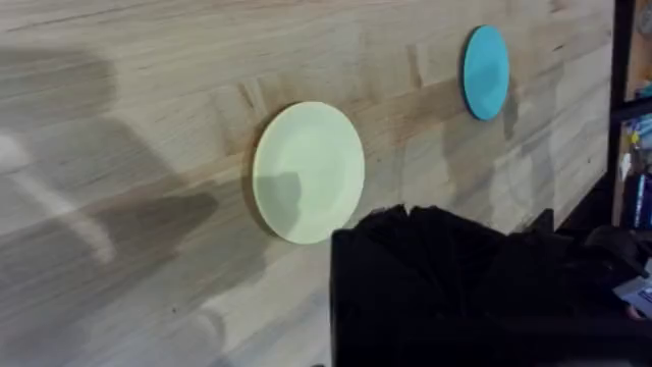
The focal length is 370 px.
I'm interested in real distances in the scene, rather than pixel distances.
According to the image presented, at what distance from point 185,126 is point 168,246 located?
0.252 ft

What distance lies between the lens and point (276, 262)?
0.29m

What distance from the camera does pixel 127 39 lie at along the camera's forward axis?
21.0 centimetres

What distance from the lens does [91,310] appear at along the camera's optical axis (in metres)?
0.21

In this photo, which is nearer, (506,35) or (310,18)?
(310,18)

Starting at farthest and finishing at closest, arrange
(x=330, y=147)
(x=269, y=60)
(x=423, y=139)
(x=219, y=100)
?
(x=423, y=139)
(x=330, y=147)
(x=269, y=60)
(x=219, y=100)

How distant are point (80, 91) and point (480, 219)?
0.48 metres

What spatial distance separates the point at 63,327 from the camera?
7.99 inches

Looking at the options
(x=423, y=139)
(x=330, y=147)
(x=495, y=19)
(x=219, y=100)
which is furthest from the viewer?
(x=495, y=19)

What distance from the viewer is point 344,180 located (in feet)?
1.09

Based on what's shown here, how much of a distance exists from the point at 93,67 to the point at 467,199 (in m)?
0.43

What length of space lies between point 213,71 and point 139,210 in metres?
0.10

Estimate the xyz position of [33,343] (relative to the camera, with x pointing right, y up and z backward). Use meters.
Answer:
(-0.152, -0.082, -0.195)

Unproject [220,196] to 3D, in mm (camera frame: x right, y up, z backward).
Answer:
(-71, -6, -257)

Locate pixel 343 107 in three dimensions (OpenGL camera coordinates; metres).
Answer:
(0.018, 0.070, -0.325)

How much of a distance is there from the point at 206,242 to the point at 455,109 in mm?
332

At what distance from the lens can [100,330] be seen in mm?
215

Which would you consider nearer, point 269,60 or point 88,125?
point 88,125

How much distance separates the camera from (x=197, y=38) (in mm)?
235

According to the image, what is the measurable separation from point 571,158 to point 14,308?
2.850 feet

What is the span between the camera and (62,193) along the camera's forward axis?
0.646 feet

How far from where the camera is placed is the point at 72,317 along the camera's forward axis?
0.20 metres
